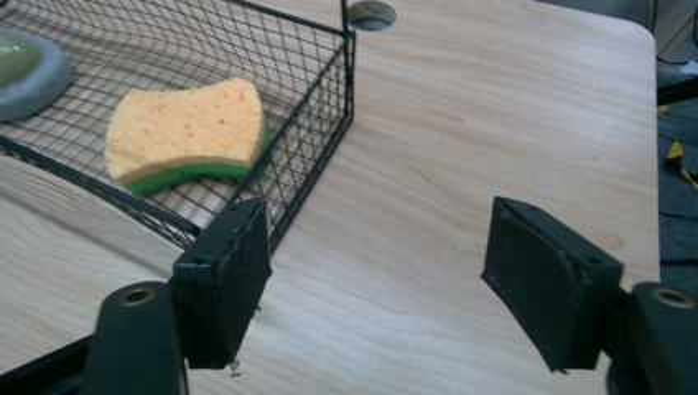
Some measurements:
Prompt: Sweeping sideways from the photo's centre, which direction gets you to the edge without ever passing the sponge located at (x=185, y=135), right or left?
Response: right

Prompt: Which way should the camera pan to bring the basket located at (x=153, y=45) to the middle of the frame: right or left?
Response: left

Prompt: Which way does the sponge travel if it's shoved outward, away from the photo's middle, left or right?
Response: left

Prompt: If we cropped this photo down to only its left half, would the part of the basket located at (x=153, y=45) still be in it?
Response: yes

